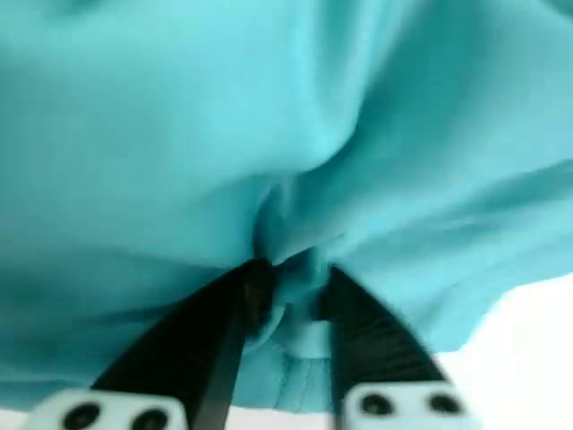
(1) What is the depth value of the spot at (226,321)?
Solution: 4 inches.
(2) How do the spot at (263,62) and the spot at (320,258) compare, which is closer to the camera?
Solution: The spot at (263,62).
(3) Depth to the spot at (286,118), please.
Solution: 4 inches.
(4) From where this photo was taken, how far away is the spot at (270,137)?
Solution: 4 inches.
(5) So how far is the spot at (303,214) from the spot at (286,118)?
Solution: 1 inch.
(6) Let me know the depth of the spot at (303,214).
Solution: 5 inches.
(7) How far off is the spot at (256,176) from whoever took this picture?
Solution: 5 inches.
